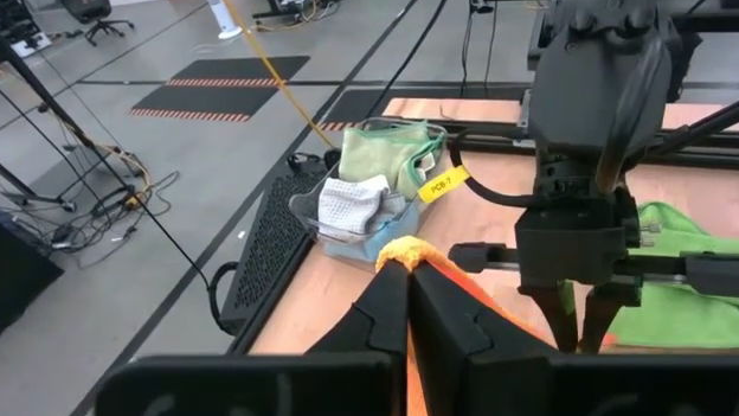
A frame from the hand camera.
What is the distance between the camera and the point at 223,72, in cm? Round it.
About 348 cm.
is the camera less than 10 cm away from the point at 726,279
no
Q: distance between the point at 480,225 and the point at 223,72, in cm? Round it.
Close to 348 cm.
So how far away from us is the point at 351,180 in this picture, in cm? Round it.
Around 64 cm.
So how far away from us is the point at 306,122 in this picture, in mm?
Approximately 2589 mm.
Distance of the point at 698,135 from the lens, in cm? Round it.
That's 56 cm.
